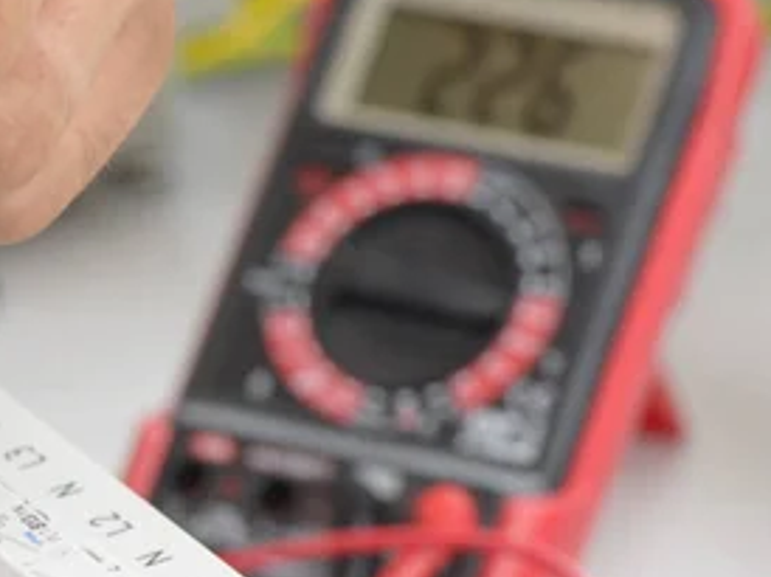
To grasp the rotary selector dial, the gripper must open about 6.1 cm.
The electrical wire at 482,547 sits 83.0 cm from the camera.
The picture puts the digital multimeter at a depth of 92.6 cm.
